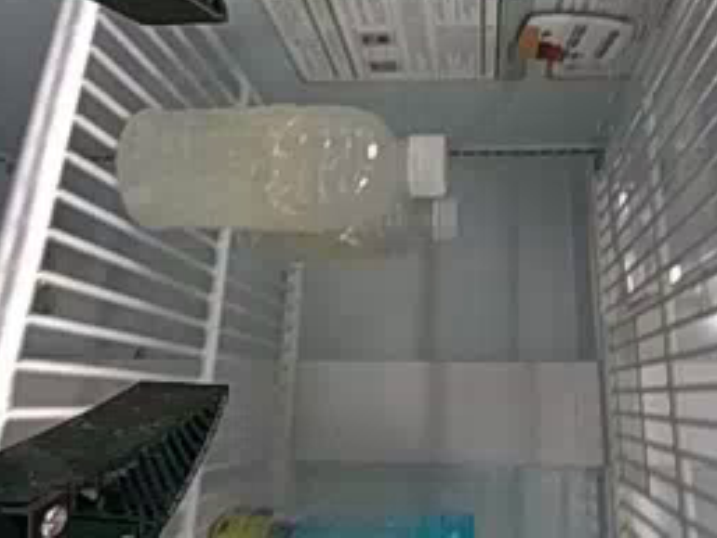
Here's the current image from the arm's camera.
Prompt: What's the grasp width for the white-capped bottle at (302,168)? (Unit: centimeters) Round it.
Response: Just about 6cm.

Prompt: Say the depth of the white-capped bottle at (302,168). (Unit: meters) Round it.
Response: About 0.27m.

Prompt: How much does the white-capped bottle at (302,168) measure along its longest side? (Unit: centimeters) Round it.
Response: Maybe 15cm.

